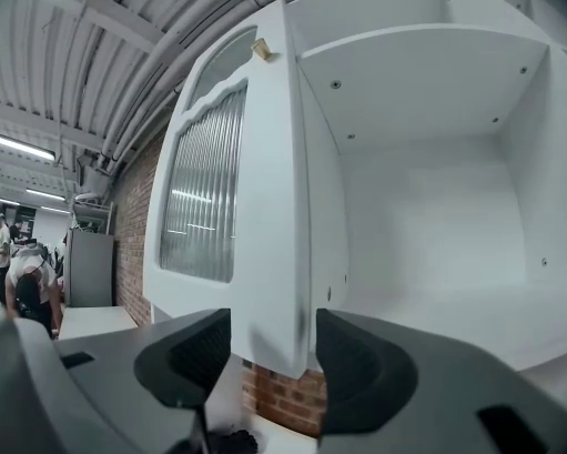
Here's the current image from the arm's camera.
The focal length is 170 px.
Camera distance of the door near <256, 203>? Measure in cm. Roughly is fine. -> 12 cm.
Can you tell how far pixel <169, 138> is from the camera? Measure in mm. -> 263 mm.
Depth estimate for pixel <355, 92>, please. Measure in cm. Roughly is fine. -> 21 cm.
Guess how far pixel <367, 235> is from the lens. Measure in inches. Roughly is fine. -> 13 in.
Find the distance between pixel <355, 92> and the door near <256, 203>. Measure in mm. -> 246 mm.
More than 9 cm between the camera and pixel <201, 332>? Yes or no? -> No.
